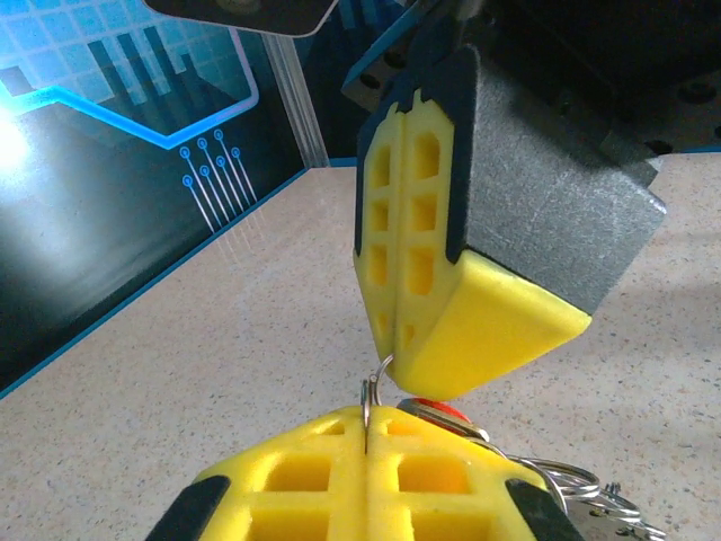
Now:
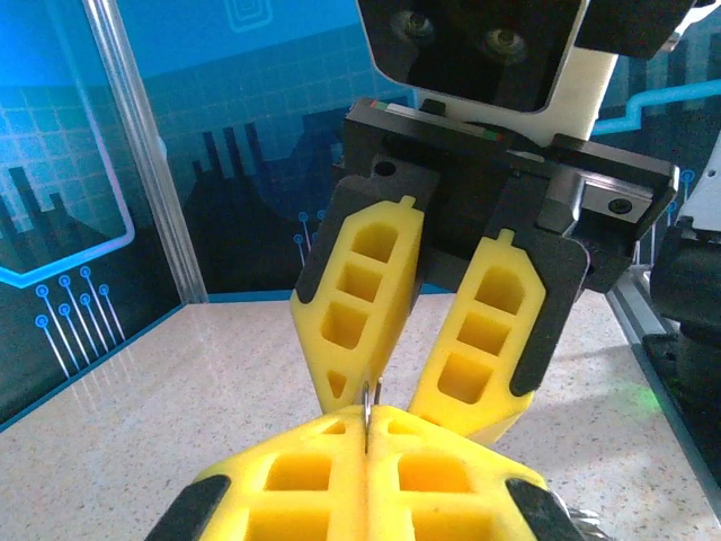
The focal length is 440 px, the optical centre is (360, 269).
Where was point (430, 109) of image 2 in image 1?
moved
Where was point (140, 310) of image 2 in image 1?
[268, 173]
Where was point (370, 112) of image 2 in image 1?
moved
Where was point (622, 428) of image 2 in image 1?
out of view
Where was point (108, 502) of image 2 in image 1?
[258, 335]
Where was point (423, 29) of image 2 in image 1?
moved
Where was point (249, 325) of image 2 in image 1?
hidden
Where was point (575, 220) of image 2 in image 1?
moved
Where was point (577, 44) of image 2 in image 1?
out of view
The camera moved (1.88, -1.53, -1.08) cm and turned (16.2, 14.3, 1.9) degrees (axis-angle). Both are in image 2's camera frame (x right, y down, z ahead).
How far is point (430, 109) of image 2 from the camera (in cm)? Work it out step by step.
Same point in image 1: it moved, so can't triangulate
Depth ≈ 13.3 cm
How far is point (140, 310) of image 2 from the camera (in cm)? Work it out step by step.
Same point in image 1: (268, 173)
Lens distortion: small
Corrected for the turn = (268, 173) rotated by (-16.2, -14.3, -1.9) degrees = (146, 302)
Parallax in y = 302 - 310 = -8 px, too small to triangulate
Depth ≈ 77.9 cm
